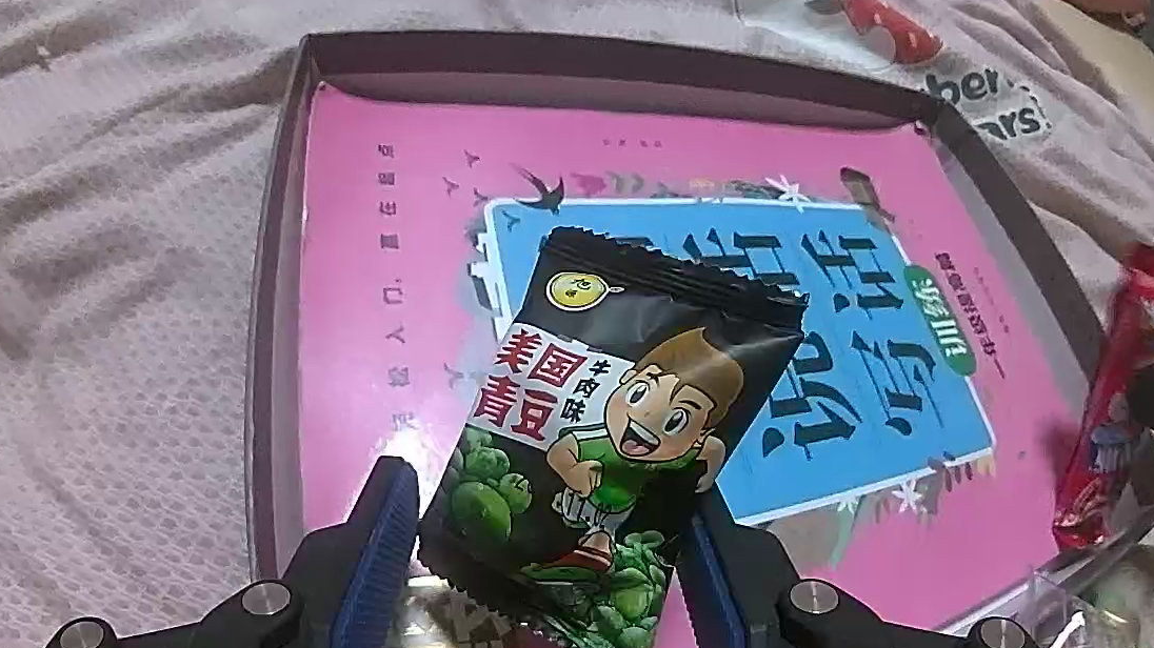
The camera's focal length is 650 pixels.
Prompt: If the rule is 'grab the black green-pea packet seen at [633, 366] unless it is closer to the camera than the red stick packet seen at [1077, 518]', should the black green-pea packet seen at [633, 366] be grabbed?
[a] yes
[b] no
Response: [b] no

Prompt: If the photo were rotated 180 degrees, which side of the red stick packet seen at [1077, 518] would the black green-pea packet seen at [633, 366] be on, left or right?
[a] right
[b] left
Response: [a] right

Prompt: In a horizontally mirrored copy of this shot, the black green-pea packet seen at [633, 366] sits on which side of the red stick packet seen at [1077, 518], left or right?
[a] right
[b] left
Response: [a] right

